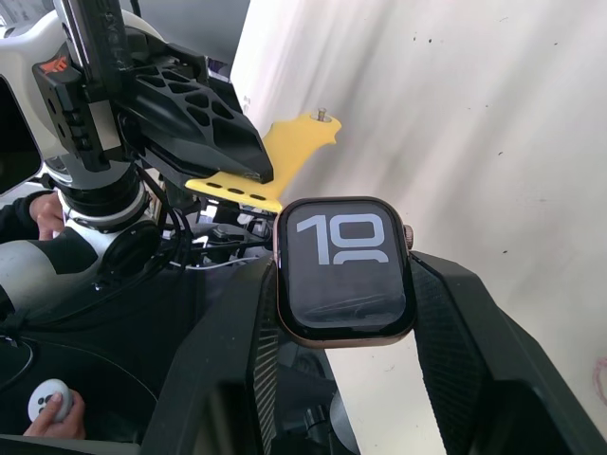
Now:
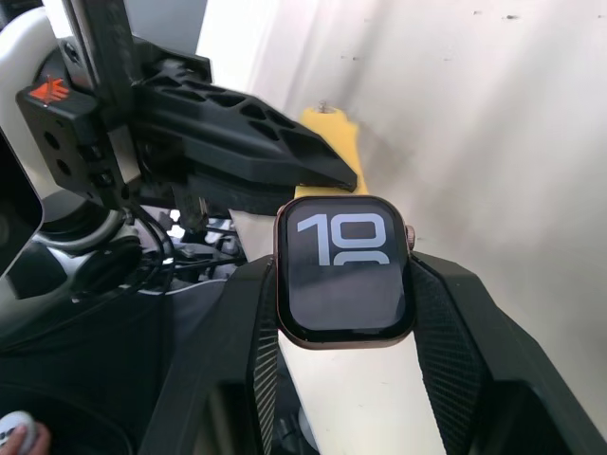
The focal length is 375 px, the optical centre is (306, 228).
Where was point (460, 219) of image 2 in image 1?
[567, 217]
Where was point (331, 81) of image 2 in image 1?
[399, 56]
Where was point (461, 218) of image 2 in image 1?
[568, 216]
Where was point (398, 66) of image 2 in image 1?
[489, 38]
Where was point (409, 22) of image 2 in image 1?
out of view
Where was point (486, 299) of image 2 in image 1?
on the gripper
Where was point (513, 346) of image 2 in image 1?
on the gripper
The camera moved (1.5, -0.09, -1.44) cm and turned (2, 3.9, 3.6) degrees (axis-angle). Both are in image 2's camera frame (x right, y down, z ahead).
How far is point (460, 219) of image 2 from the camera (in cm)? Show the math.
In image 1: (567, 217)
Lens distortion: small
Corrected for the turn = (567, 217) rotated by (-2, -3.9, -3.6) degrees = (530, 215)
Shift in x = 530 - 460 = 70 px
Pixels from centre = 530 - 306 = 224 px
Depth = (focal length * move right - pixels from centre * move ahead) / shift = (375 * 1.5 - 224 * (-1.44)) / 70 = (562.5 - (-322.56)) / 70 = 885.06 / 70 = 12.6 cm
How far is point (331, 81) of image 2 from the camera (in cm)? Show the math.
In image 1: (399, 56)
Lens distortion: small
Corrected for the turn = (399, 56) rotated by (-2, -3.9, -3.6) degrees = (361, 69)
Shift in x = 361 - 331 = 30 px
Pixels from centre = 361 - 306 = 55 px
Depth = (focal length * move right - pixels from centre * move ahead) / shift = (375 * 1.5 - 55 * (-1.44)) / 30 = (562.5 - (-79.2)) / 30 = 641.7 / 30 = 21.4 cm
